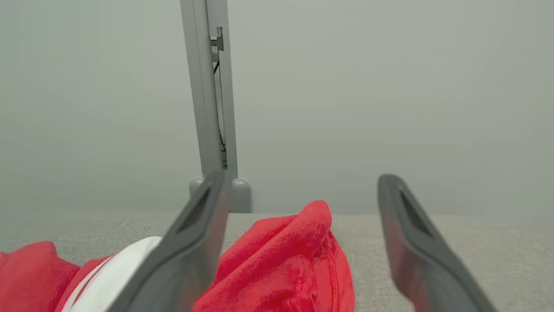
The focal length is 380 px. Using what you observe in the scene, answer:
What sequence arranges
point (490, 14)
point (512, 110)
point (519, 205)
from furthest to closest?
point (519, 205), point (512, 110), point (490, 14)

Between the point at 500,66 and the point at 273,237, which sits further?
the point at 500,66

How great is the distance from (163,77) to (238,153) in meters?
0.169

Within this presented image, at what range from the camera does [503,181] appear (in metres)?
0.618

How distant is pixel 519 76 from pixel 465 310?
1.970 ft

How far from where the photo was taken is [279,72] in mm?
585

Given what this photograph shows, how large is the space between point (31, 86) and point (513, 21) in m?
0.749

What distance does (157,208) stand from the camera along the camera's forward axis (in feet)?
2.363

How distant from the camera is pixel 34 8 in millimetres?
578

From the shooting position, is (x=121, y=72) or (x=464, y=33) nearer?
(x=464, y=33)

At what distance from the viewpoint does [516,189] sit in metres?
0.622

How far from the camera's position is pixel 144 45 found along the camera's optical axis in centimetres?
58.8

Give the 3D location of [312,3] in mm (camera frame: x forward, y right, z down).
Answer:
(534, 50, -217)

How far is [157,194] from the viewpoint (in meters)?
0.707

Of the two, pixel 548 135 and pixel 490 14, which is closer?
pixel 490 14

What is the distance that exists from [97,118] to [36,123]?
0.112 meters

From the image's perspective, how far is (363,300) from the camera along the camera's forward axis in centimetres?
27.0

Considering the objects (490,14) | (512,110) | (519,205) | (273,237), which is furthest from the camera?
(519,205)

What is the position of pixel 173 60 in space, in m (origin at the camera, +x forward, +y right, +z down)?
(0.593, -0.159, -0.147)

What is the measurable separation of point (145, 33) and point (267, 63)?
185mm

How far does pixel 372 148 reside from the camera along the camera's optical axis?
24.51 inches

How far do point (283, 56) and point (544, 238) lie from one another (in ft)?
1.356

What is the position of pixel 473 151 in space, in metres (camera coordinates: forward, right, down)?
(0.602, 0.328, -0.009)
